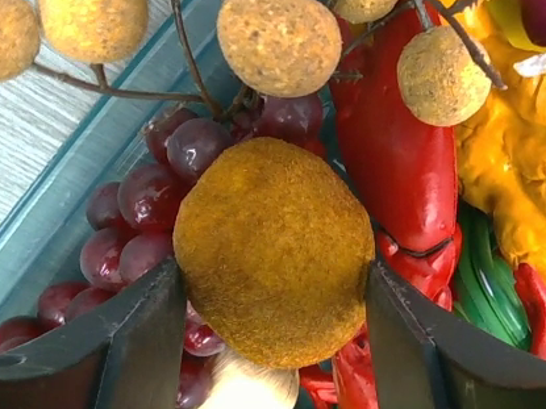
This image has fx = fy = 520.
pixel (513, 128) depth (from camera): 6.0 in.
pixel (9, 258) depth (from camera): 8.3 in.
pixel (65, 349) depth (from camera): 3.2 in.
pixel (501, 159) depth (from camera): 6.3 in.
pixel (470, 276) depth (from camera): 6.2 in.
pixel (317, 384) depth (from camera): 8.9 in.
